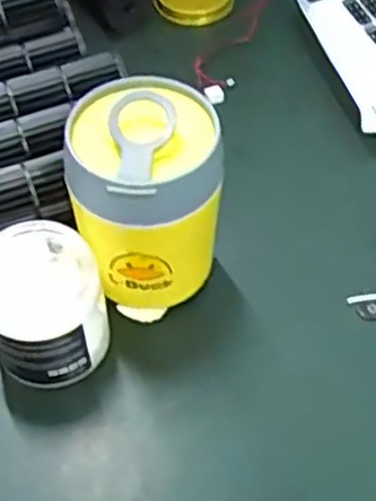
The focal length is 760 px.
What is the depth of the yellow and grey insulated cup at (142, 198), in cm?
47.6
